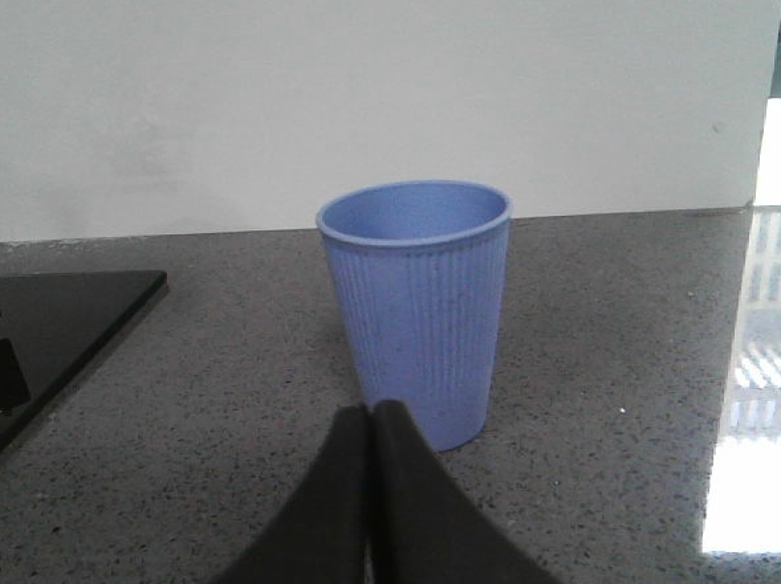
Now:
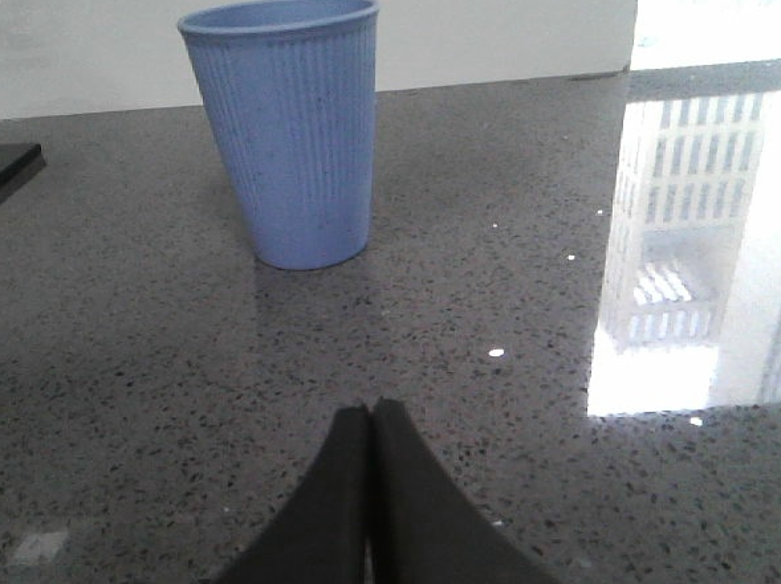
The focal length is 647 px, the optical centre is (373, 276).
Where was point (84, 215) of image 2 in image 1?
[205, 359]
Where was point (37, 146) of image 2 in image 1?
[163, 274]
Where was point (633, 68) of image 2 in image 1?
[756, 204]
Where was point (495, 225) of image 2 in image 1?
[622, 410]
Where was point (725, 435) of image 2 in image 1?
out of view
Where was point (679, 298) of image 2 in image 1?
out of view
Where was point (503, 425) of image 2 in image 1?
out of view
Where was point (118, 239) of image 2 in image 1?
[237, 393]
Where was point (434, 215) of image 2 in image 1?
[554, 388]
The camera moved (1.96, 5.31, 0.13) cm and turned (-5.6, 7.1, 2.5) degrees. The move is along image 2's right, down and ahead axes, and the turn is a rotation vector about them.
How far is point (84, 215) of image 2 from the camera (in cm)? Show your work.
In image 1: (205, 359)
Lens distortion: small
With the camera's turn undone = (205, 359) rotated by (5.6, -7.1, -2.5) degrees = (121, 307)
Disparity in y = 307 − 215 = 92 px
Pixels from centre = 307 − 276 = 31 px
Depth = (focal length × move down − pixels from centre × move ahead) ÷ disparity = (647 × 5.31 − 31 × 0.13) ÷ 92 = (3435.57 − 4.03) ÷ 92 = 3431.54 ÷ 92 = 37.3 cm
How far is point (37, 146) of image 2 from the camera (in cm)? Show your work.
In image 1: (163, 274)
Lens distortion: small
With the camera's turn undone = (163, 274) rotated by (5.6, -7.1, -2.5) degrees = (68, 220)
Disparity in y = 220 − 146 = 74 px
Pixels from centre = 220 − 276 = -56 px
Depth = (focal length × move down − pixels from centre × move ahead) ÷ disparity = (647 × 5.31 − (-56) × 0.13) ÷ 74 = (3435.57 − (-7.28)) ÷ 74 = 3442.85 ÷ 74 = 46.5 cm
